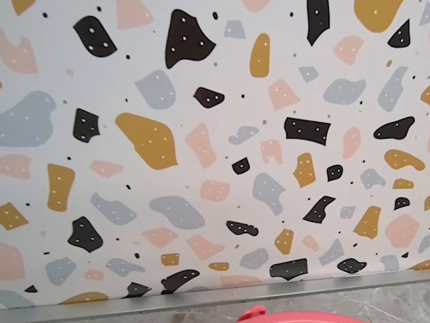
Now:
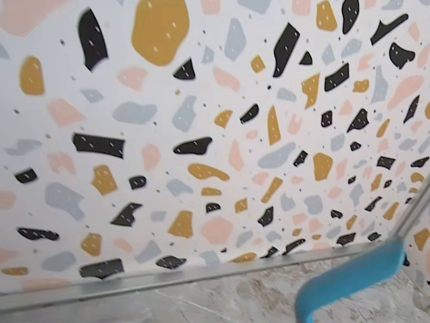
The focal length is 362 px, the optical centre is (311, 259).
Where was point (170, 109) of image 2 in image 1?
[378, 84]
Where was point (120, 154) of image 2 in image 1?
[323, 140]
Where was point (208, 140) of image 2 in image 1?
[411, 120]
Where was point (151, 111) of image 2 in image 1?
[359, 88]
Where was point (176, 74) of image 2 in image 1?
[391, 40]
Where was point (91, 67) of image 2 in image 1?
[312, 40]
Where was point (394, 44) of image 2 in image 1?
out of view
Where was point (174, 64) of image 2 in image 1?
[391, 28]
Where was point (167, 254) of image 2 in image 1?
[349, 257]
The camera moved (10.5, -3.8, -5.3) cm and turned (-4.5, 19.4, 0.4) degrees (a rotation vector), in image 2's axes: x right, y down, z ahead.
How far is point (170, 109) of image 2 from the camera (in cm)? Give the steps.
Match in image 1: (378, 84)
Lens distortion: small, but non-square pixels can throw off triangulation
Depth by eye ≈ 41.7 cm
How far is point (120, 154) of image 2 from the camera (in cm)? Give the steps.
Match in image 1: (323, 140)
Lens distortion: small, but non-square pixels can throw off triangulation
Depth by eye ≈ 42.4 cm
